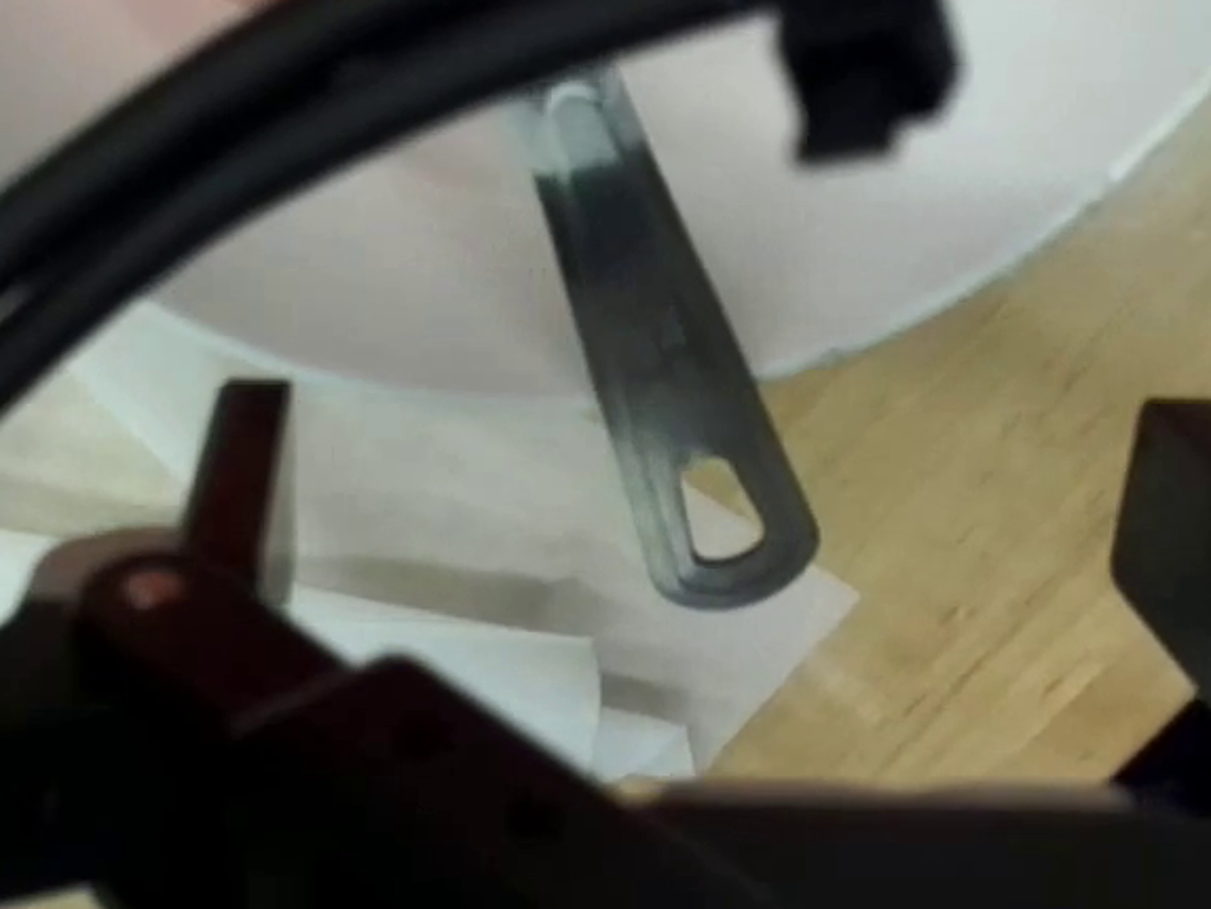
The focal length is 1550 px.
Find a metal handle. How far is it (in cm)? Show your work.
Location: (662, 356)
Endpoints: (588, 369), (723, 314)
Apparent size = √((723 - 588)² + (369 - 314)²) = 146 px
Actual size ≈ 1.7 cm
Distance from the camera = focal length × actual size / apparent size = 1550 × 1.7 / 146 = 18.0 cm
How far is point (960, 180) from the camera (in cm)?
18.5
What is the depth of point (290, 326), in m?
0.181
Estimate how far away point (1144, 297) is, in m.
0.258
